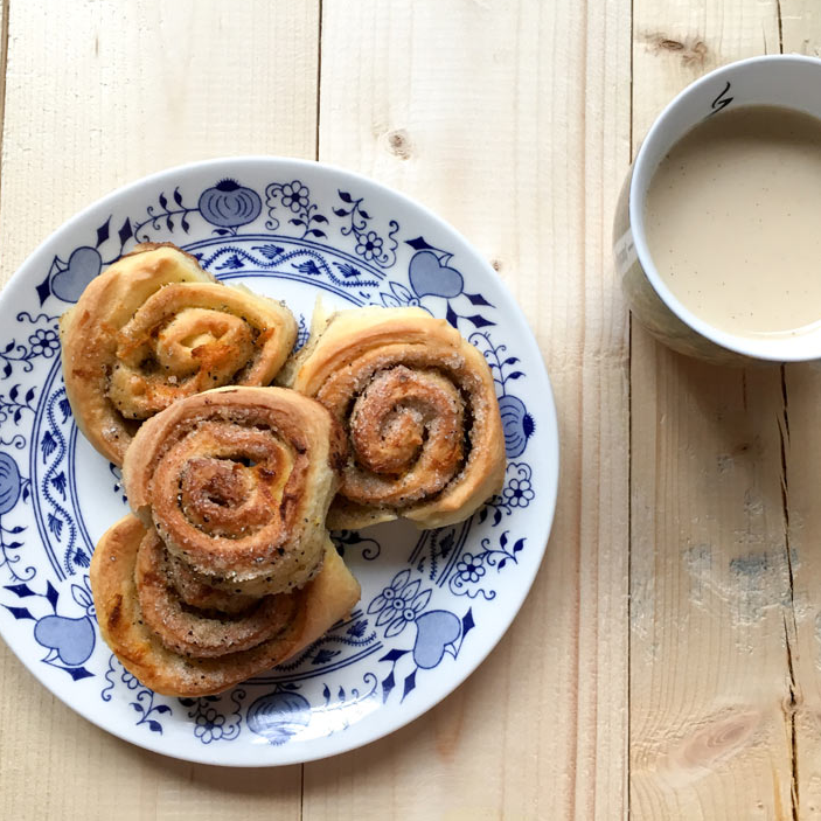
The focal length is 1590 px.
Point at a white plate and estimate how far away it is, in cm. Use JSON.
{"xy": [81, 494], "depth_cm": 51.3}
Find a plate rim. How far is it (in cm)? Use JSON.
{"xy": [348, 735], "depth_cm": 50.7}
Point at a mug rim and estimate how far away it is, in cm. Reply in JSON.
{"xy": [788, 341], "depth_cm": 47.4}
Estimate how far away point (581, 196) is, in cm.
53.2
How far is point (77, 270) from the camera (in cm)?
50.8
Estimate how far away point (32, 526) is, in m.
0.511
